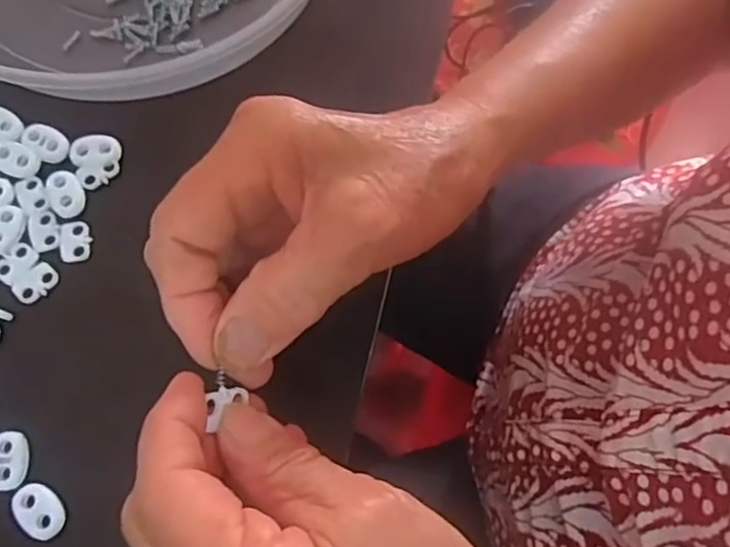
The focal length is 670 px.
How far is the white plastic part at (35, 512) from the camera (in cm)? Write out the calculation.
Edges: (38, 483), (38, 541)
True size ≈ 2.3 cm
Size in the image = 541 - 483 = 58 px
Depth = focal length · true size / size in the image = 670 · 2.3 / 58 = 26.6 cm
